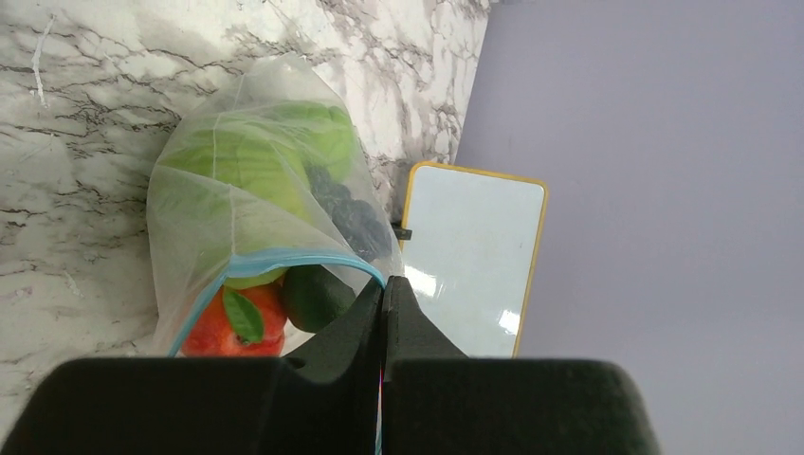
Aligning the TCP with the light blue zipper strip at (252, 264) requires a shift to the left.
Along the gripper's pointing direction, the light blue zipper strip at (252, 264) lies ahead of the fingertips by 0.6 inches.
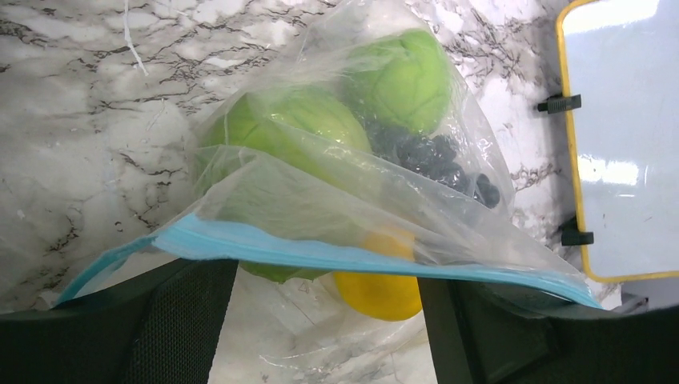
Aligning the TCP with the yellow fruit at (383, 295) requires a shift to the right.
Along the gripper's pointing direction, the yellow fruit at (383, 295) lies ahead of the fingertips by 0.3 inches.
